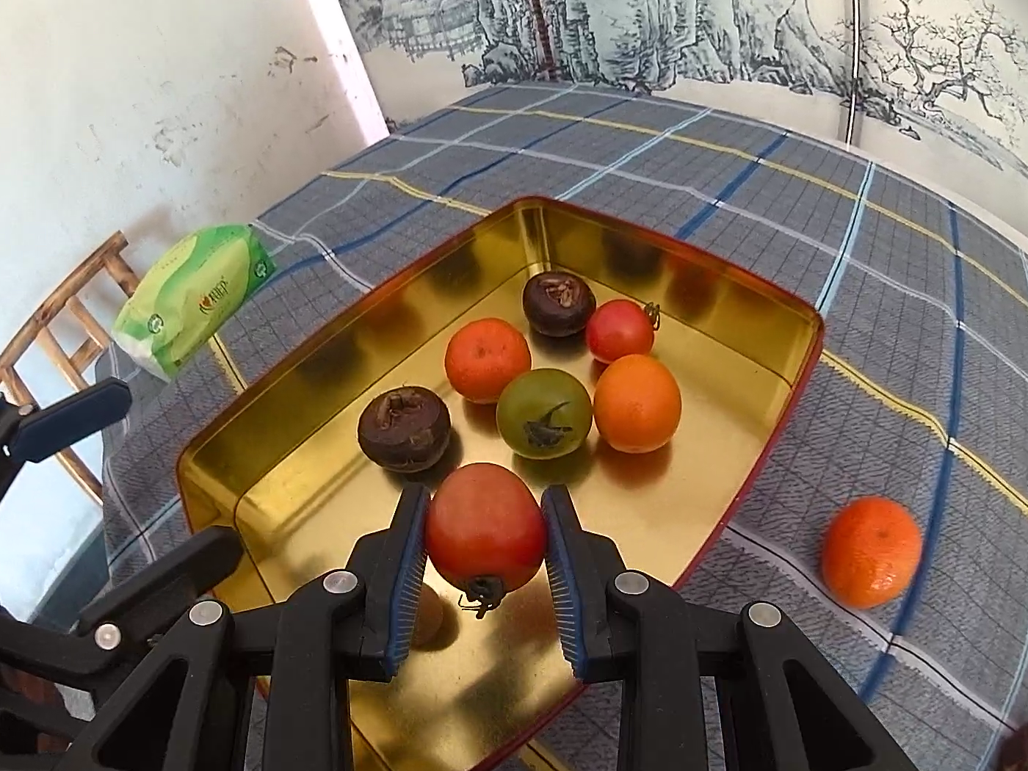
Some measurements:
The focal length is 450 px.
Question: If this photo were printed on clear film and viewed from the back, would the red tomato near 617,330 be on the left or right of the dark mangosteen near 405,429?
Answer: left

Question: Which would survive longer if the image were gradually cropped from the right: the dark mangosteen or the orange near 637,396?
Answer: the dark mangosteen

